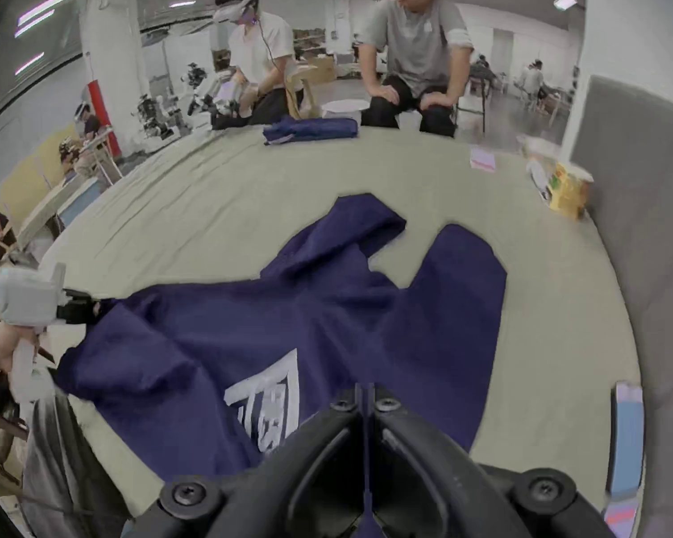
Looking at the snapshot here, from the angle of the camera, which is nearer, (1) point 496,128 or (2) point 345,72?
(1) point 496,128

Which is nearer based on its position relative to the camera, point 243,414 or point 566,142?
point 243,414

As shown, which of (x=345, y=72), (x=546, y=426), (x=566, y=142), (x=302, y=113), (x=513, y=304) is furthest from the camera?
(x=345, y=72)

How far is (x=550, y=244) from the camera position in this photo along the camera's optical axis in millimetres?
372

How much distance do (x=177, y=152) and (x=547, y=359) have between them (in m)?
1.46

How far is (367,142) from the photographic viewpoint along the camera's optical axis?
2.410 ft

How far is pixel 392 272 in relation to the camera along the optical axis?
14.31 inches

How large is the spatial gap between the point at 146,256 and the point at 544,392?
28.98 inches

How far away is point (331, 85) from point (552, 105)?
5.30 metres

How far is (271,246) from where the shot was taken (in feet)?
1.41

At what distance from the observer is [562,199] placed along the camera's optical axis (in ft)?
1.38

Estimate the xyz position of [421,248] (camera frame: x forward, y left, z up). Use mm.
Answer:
(392, -135, 33)

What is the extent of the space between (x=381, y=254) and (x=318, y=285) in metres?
0.12

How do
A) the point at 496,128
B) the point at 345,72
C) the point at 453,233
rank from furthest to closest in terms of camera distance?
the point at 345,72 → the point at 496,128 → the point at 453,233

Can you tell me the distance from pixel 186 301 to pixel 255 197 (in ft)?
0.96

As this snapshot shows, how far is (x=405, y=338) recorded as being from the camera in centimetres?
27.3

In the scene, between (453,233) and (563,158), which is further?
(563,158)

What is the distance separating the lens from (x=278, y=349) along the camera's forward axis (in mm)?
291

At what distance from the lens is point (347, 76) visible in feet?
19.73

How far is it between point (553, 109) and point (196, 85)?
698.8 centimetres

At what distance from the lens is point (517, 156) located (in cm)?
66.5

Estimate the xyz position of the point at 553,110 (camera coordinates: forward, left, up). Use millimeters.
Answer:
(3423, -4586, 3571)

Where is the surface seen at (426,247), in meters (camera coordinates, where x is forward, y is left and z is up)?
(0.392, -0.145, 0.036)
